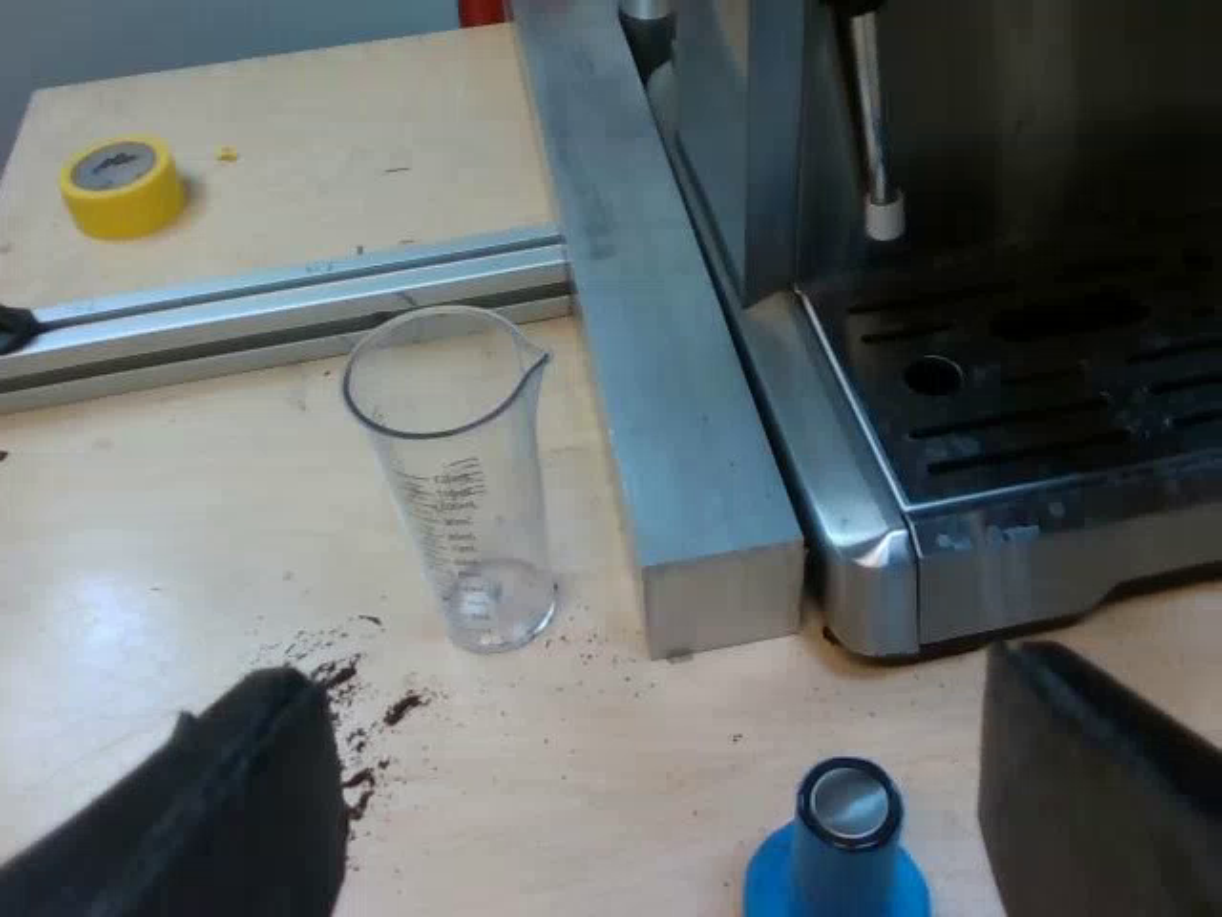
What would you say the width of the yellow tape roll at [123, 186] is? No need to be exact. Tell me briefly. Around 0.05 m, I'd say.
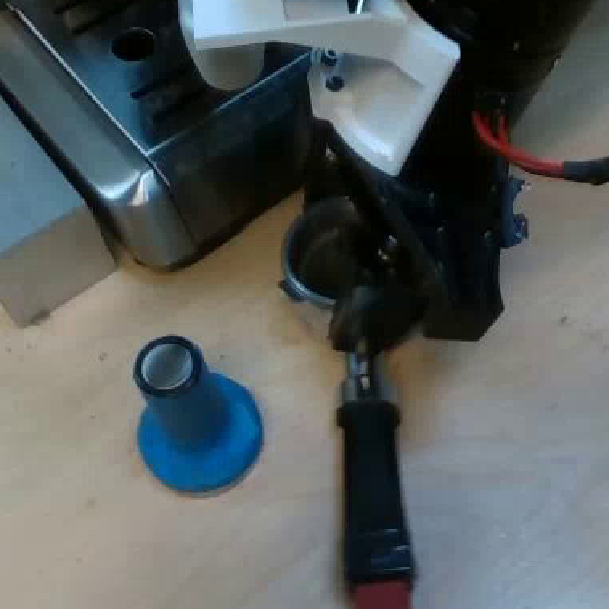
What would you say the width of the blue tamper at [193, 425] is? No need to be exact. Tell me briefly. Around 0.05 m, I'd say.
